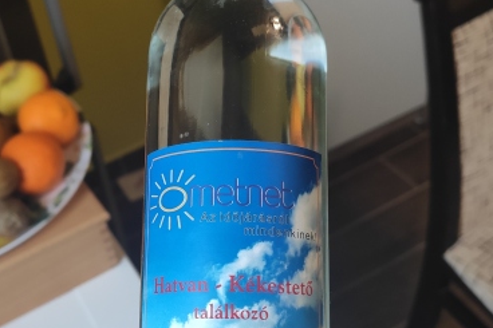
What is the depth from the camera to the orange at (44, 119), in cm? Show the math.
Edges: (16, 118), (79, 118)
Physical size parallel to the image plane ≈ 7.2 cm
Size in pixels = 79 − 16 = 63 px
Focal length ≈ 770 px
Depth = focal length × physical size / size in pixels = 770 × 7.2 / 63 = 88.0 cm
